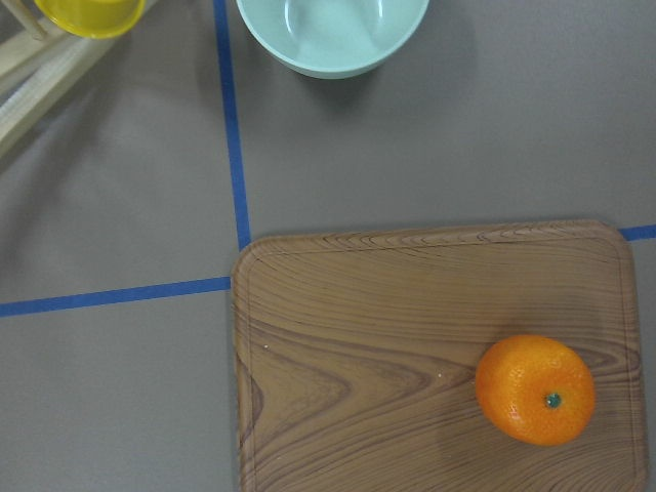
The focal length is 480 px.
**Does the gap between the lens and point column 409, row 433 exceed 20 cm? (yes/no)**
yes

**Distance of point column 187, row 429 from the lens? Round it.**
35 cm

**Estimate depth: point column 253, row 132. Round it.**
37 cm

**Calculate the distance from point column 409, row 433 to point column 354, row 271. Round it.**
12 cm

**For this image, determine the depth of point column 354, row 271. Round it.**
35 cm

**Please compute the straight-line distance between point column 617, row 458 and point column 388, row 457. Round it.**
17 cm

